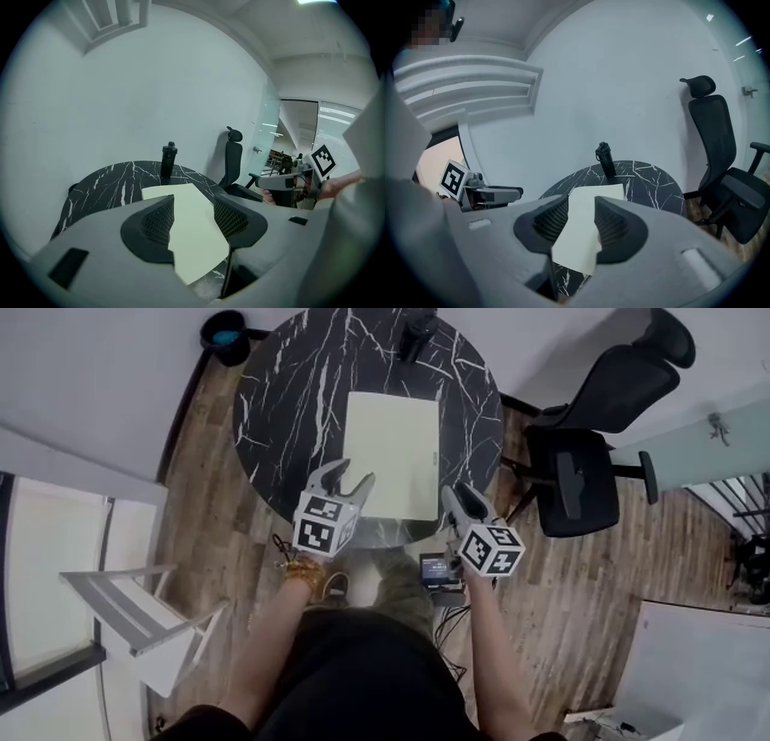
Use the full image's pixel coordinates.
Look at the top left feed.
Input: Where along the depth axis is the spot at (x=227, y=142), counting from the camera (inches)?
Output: 38.0 in
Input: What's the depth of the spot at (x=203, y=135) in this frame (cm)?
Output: 107.7 cm
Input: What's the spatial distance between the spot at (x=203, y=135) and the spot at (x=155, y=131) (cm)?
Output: 54.8 cm
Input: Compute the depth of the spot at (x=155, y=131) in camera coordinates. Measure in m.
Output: 0.850 m
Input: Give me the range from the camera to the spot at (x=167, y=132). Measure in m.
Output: 0.903 m
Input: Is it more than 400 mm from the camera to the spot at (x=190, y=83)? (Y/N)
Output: Y
